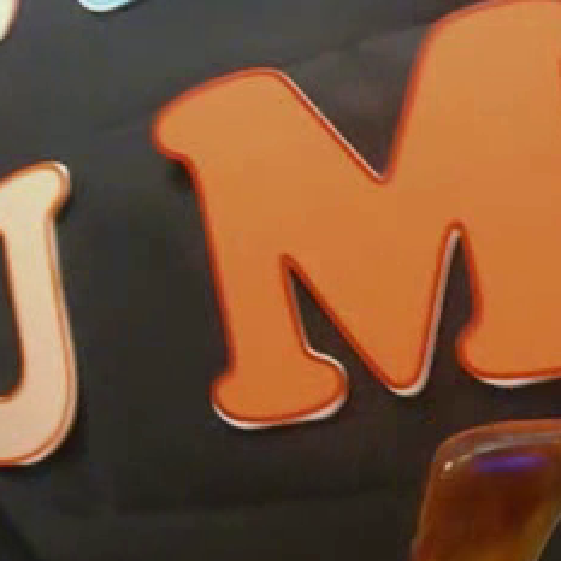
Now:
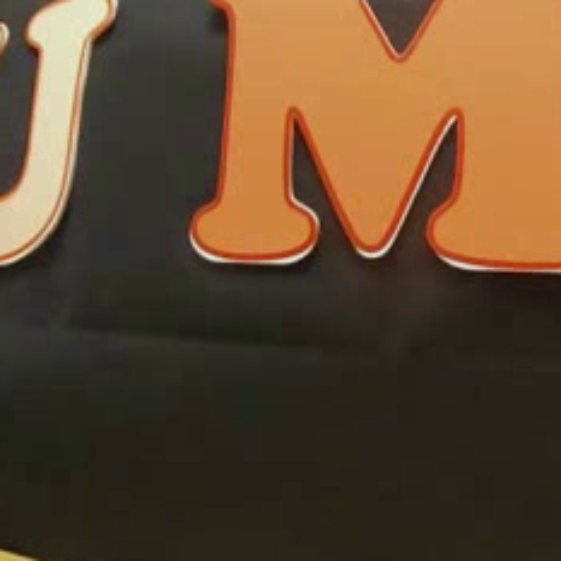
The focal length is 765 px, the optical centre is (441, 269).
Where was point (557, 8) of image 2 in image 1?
[533, 89]
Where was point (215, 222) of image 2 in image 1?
[236, 389]
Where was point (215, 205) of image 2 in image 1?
[232, 372]
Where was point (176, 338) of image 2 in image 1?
[234, 501]
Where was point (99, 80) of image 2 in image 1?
[73, 257]
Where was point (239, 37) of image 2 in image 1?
[207, 188]
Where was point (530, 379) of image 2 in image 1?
out of view
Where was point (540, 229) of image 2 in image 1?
out of view
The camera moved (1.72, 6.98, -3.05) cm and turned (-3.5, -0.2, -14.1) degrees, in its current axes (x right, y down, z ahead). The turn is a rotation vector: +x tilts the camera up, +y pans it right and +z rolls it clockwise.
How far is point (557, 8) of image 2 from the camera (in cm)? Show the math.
In image 1: (533, 89)
Lens distortion: too large to triangulate
Depth: about 57.4 cm
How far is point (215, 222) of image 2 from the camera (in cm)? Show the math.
In image 1: (236, 389)
Lens distortion: too large to triangulate
Depth: about 65.2 cm
